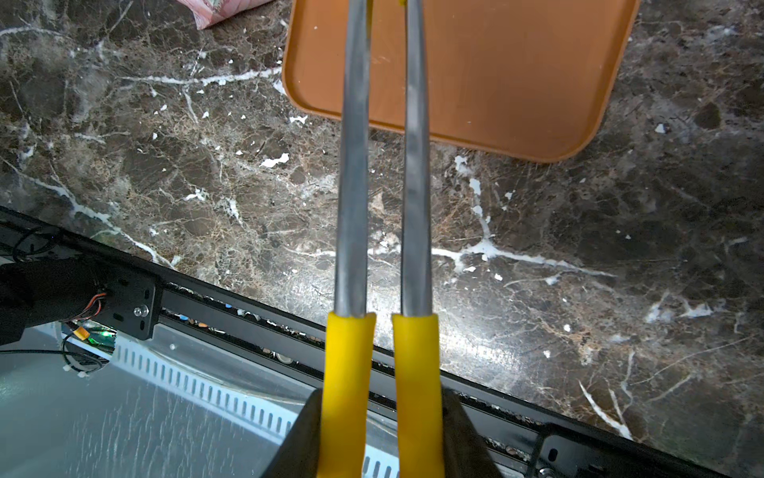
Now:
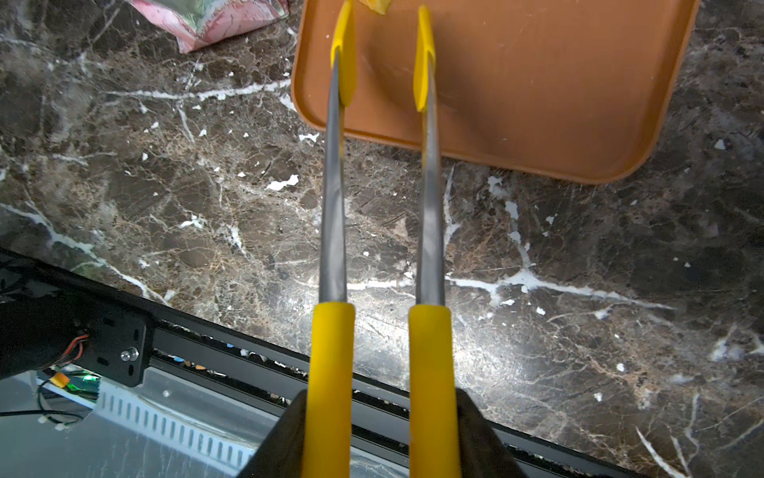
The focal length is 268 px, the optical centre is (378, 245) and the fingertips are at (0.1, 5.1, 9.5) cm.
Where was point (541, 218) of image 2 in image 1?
[500, 193]
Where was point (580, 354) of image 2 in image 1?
[532, 316]
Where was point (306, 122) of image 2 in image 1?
[296, 105]
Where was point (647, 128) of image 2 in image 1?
[594, 112]
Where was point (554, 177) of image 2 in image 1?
[513, 156]
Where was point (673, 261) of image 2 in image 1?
[616, 233]
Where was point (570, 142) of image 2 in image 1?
[527, 125]
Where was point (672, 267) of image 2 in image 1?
[614, 239]
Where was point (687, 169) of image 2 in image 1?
[631, 151]
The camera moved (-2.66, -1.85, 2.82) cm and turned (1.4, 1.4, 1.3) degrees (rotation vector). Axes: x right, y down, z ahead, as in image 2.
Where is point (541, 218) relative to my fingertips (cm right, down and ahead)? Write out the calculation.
Match in image 1: (500, 193)
Lens distortion: small
Without the rotation = (500, 193) rotated by (-1.4, -1.4, -1.3) degrees = (491, 198)
Disparity in x = 491 - 541 = -50 px
Pixels from centre = 491 - 378 = 113 px
Depth = (focal length * move right - pixels from centre * move ahead) / disparity = (268 * (-2.66) - 113 * 2.82) / (-50) = (-712.88 - 318.66) / (-50) = -1031.54 / (-50) = 20.6 cm
Right of the camera = (x - centre x) * depth / focal length = (541 - 378) * 20.6 / 268 = 12.5 cm
Down from the camera = (y - centre y) * depth / focal length = (218 - 245) * 20.6 / 268 = -2.1 cm
Offset = (right, down, depth) - fingertips = (12.5, -2.1, 20.6) - (0.1, 5.1, 9.5) = (12.4, -7.2, 11.1) cm
Between the fingers? no
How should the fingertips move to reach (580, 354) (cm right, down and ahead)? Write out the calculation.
Match in image 1: (532, 316)
Lens distortion: small
Without the rotation = (532, 316) rotated by (-1.4, -1.4, -1.3) degrees = (526, 319)
Disparity in x = 526 - 580 = -54 px
Pixels from centre = 526 - 378 = 148 px
Depth = (focal length * move right - pixels from centre * move ahead) / disparity = (268 * (-2.66) - 148 * 2.82) / (-54) = (-712.88 - 417.36) / (-54) = -1130.24 / (-54) = 20.9 cm
Right of the camera ≈ 15.8 cm
Down from the camera ≈ 7.9 cm
Offset = (right, down, depth) - fingertips = (15.8, 7.9, 20.9) - (0.1, 5.1, 9.5) = (15.7, 2.8, 11.4) cm
Between the fingers? no
